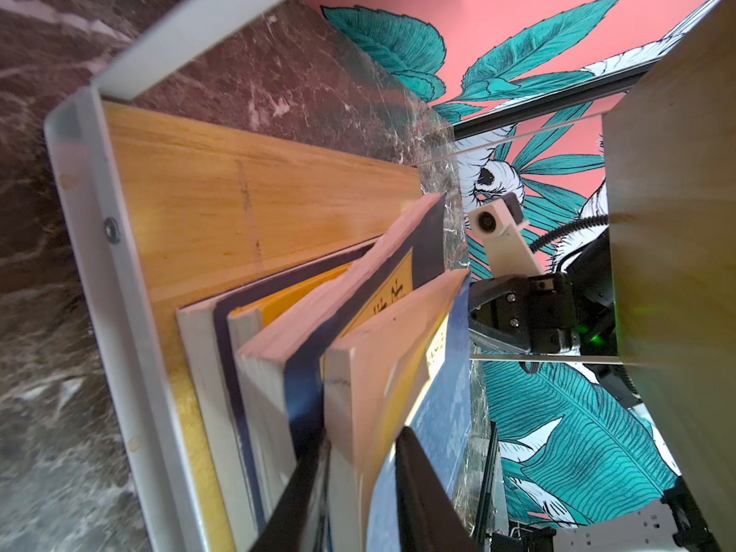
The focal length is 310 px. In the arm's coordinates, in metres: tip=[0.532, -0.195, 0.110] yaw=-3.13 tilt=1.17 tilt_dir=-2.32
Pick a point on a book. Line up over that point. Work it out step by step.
Book: at (201, 319)
Where the gripper would land: (357, 446)
Gap right in the image: about -0.031 m
Gap up in the image: about 0.035 m
Image right, in the arm's axes = (cos(yaw), sin(yaw)) = (cos(-3.13), sin(-3.13)) = (-1.000, -0.012)
Image up, in the arm's axes = (-sin(yaw), cos(yaw)) = (0.012, -1.000)
Move = gap right * image right + gap up * image up = -0.031 * (-1.000, -0.012) + 0.035 * (0.012, -1.000) = (0.031, -0.035) m
New position = tip + move = (0.532, -0.195) + (0.031, -0.035) = (0.563, -0.230) m
Distance to move = sqrt(0.031^2 + (-0.035)^2) = 0.047 m
Already lined up (within 0.02 m)? 0.047 >= 0.02, so no
